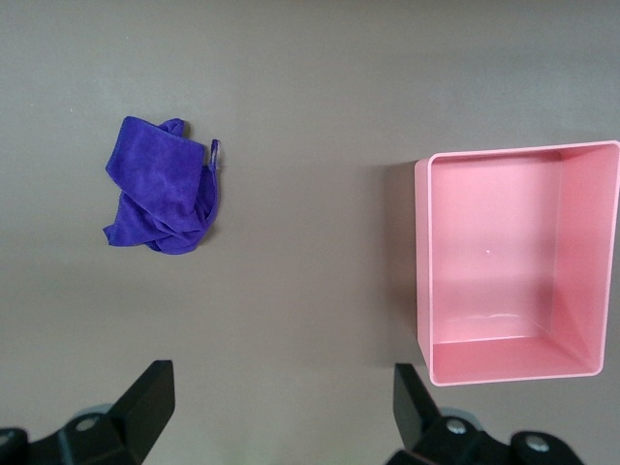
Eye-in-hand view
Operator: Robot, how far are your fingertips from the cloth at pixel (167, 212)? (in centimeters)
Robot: Around 44.5 centimeters.
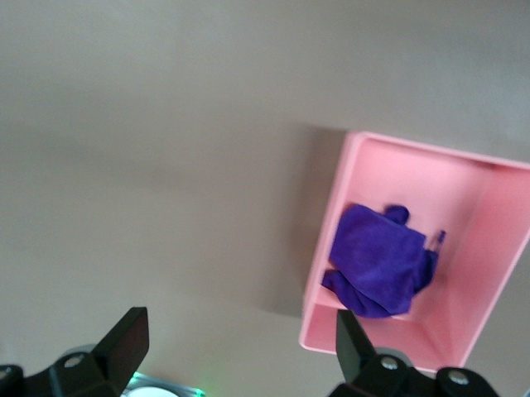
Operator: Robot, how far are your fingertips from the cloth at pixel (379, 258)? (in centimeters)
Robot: Around 38.9 centimeters.
